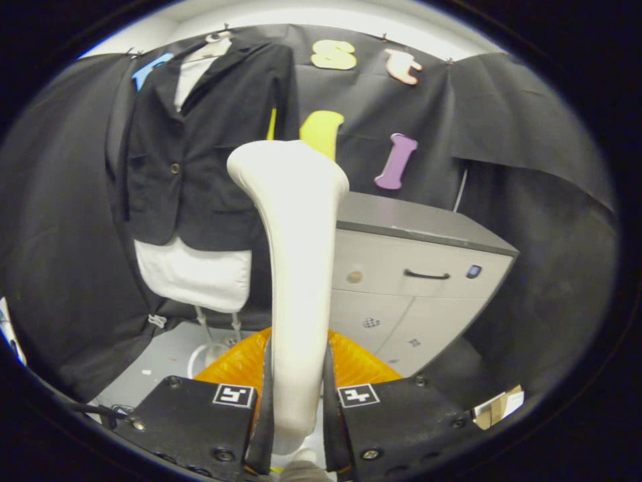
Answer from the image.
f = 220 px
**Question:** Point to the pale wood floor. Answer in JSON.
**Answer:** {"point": null}

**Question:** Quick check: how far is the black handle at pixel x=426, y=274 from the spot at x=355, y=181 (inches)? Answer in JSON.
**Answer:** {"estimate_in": 23.4}

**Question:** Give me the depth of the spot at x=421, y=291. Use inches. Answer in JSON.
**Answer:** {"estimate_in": 18.0}

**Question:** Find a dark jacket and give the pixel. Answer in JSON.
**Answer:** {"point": [201, 154]}

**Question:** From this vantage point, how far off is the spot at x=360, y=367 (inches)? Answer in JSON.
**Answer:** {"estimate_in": 3.5}

